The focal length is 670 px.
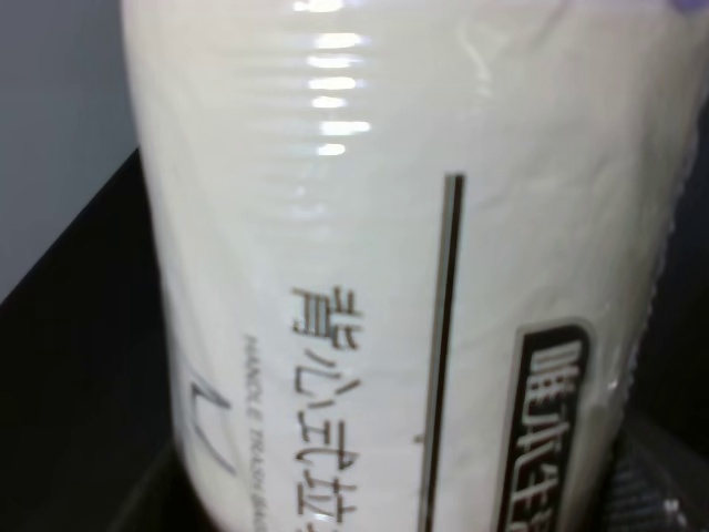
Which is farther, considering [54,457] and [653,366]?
[54,457]

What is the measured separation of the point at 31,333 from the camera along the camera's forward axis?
48.7 centimetres

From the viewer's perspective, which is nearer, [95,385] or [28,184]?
[95,385]

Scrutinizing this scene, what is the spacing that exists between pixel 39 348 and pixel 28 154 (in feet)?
0.512

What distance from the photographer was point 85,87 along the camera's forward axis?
0.550 metres

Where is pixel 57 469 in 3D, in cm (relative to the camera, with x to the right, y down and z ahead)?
(-18.5, 12.9, 42.5)

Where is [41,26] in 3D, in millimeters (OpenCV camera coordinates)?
(-236, -179, 515)

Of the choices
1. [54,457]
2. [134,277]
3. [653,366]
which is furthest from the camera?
[134,277]

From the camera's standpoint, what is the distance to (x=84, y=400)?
0.449 metres

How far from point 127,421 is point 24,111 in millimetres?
258

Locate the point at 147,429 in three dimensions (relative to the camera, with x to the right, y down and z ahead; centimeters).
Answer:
(-13.0, 10.5, 42.8)

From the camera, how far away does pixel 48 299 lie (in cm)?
50.0

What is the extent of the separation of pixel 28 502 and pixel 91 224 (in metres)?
0.213

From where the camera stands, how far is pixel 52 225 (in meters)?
0.546

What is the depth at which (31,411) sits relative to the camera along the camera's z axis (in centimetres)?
45.2

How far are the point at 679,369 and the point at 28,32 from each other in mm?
502

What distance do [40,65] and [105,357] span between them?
0.233 m

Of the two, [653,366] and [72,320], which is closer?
[653,366]

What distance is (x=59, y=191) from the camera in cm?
55.0

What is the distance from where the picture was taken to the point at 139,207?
53.6 centimetres

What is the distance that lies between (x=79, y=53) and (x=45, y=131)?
0.218 ft

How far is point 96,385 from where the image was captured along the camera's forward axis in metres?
0.453

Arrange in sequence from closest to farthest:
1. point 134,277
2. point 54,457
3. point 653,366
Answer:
1. point 653,366
2. point 54,457
3. point 134,277
